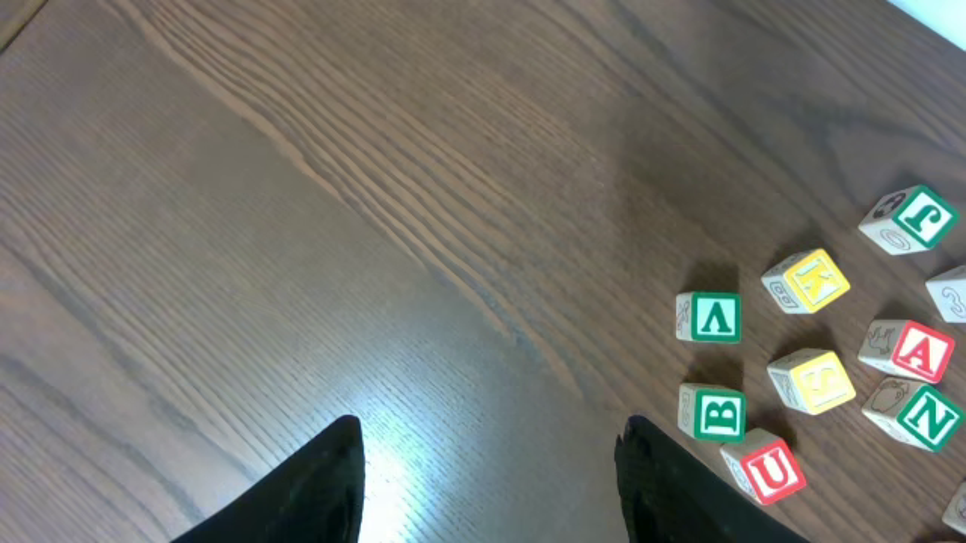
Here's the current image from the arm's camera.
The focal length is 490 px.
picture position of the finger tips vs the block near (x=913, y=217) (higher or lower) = lower
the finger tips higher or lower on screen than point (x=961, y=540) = higher
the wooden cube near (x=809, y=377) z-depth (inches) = 11.5
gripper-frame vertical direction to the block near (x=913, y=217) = down
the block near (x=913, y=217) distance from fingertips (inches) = 13.3
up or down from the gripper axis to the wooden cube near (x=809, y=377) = down
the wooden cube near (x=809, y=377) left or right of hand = right
